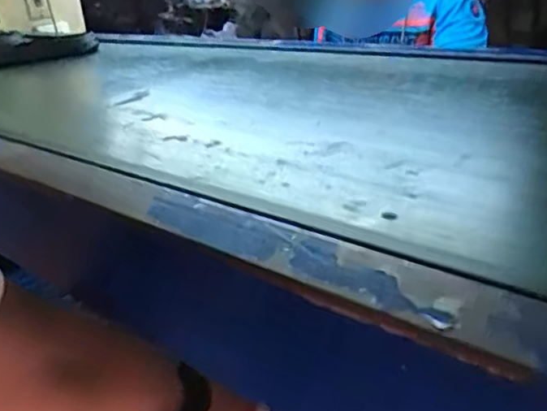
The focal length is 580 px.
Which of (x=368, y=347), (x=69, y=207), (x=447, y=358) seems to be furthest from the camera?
(x=69, y=207)

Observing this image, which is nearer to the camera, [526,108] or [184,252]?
[184,252]

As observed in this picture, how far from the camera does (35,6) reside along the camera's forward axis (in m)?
1.445

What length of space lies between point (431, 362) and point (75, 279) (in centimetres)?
20.3

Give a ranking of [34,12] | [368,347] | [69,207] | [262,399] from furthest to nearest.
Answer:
[34,12] > [69,207] > [262,399] > [368,347]

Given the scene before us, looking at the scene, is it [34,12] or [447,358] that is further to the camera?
[34,12]

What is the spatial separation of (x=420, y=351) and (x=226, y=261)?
0.098 m

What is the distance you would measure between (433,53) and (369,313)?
1.630ft

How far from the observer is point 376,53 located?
68.7cm

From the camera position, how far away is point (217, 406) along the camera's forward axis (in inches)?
21.30

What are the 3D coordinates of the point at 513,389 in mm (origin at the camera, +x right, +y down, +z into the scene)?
(73, 55, 175)

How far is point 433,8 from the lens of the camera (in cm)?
121.8

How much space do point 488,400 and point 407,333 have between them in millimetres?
32

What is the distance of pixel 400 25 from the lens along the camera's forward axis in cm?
124.9

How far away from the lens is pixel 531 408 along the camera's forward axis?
0.173 metres

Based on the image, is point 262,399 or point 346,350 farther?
point 262,399

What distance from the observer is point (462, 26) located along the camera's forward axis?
4.015ft

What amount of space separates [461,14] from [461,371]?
116.7cm

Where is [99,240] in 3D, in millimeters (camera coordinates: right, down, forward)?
(-90, 18, 310)

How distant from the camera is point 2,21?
1.432 metres

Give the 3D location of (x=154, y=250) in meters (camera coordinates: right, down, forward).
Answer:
(-0.057, 0.022, 0.289)

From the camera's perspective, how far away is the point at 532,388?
6.70 inches
